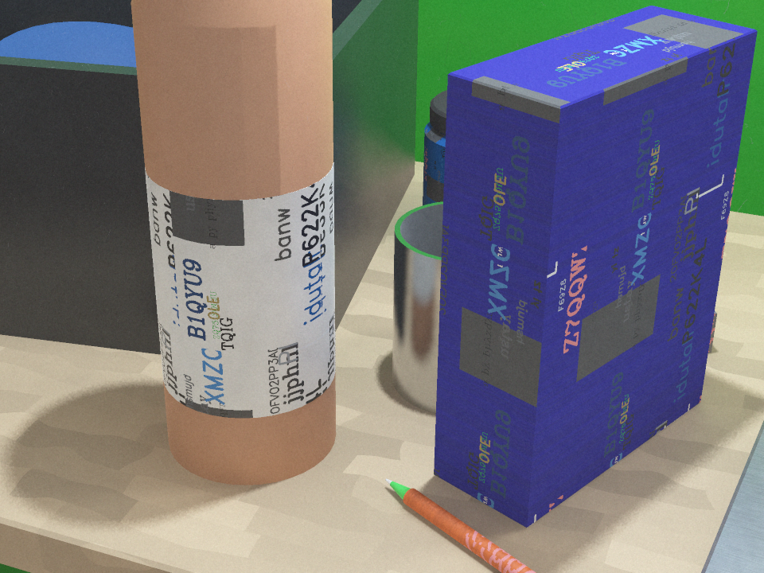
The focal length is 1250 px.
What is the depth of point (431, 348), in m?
0.66
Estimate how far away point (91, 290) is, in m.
0.72
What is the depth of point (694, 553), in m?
0.58
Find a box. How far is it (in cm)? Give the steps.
Position in the image: (582, 249)
Endpoints: (530, 524), (607, 20)
Span in pixels = sqrt((607 - 530)^2 + (524 - 20)^2) = 510 px
True span: about 24.3 cm
Depth = focal length * true span / span in pixels = 1250 * 24.3 / 510 = 59.6 cm
